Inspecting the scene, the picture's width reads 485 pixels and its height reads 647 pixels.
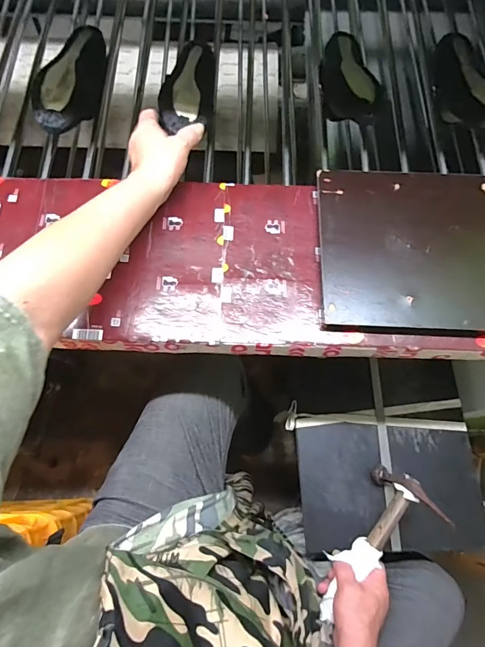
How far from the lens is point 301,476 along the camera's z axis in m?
0.629

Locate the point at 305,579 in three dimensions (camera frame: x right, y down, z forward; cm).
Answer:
(9.4, 38.1, 53.8)

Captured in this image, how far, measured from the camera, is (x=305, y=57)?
1106 mm

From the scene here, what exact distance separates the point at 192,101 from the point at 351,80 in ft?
0.811

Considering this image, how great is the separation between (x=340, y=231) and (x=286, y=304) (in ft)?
0.417

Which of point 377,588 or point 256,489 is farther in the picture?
point 256,489

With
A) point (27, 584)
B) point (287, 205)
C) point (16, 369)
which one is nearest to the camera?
point (27, 584)

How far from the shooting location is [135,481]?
52.4 centimetres

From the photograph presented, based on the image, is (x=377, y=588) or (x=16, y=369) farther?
(x=377, y=588)

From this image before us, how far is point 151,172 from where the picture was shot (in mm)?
465

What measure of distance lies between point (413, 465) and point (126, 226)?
1.951 feet

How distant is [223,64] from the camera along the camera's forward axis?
1.250 metres

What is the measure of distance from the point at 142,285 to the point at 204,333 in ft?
0.358

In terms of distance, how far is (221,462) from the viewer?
588 mm

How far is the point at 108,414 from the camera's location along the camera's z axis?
114.9 centimetres

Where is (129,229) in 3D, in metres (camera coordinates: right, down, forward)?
(-0.137, -0.115, 0.451)

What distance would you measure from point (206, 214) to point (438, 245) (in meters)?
0.320

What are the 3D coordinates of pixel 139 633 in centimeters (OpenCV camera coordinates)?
(-7.2, 21.8, 24.9)

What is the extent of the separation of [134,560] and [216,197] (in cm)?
46.0

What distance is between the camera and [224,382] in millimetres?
640

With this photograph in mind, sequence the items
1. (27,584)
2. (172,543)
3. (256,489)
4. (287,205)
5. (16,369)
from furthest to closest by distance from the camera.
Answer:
(256,489), (287,205), (172,543), (16,369), (27,584)

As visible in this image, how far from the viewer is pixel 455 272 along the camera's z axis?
50.2 centimetres
